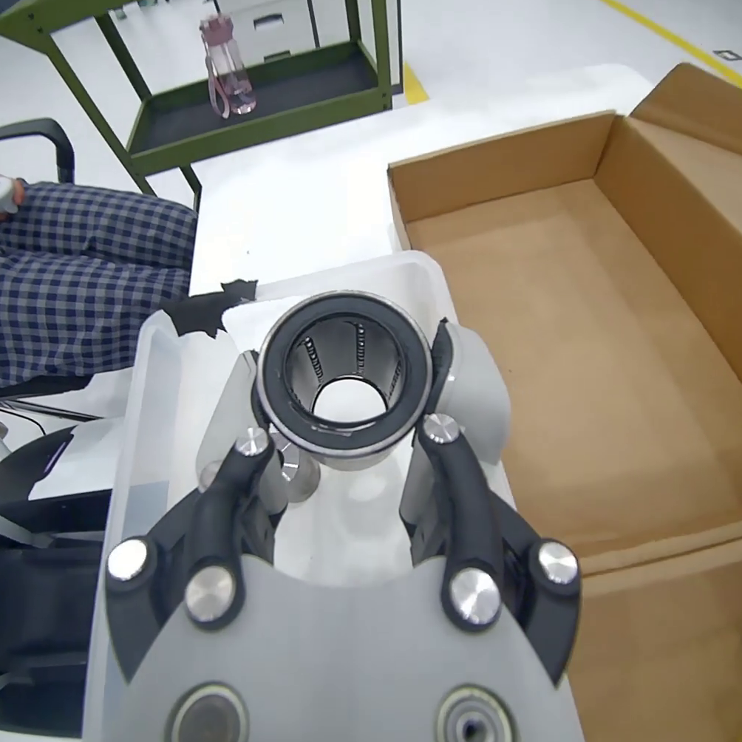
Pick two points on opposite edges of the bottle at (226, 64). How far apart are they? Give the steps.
Actual size ≈ 9.0 cm
Endpoints: (207, 71), (242, 60)
Size in the image = sqrt((242 - 207)^2 + (71 - 60)^2) = 37 px
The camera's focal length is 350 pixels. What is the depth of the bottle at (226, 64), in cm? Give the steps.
Depth = focal length * actual size / size in the image = 350 * 9.0 / 37 = 85.1 cm
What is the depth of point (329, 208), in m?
0.401
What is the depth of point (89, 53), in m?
2.834
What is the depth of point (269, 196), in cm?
43.1
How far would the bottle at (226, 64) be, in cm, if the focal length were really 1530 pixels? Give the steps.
Depth = focal length * actual size / size in the image = 1530 * 9.0 / 37 = 372.2 cm
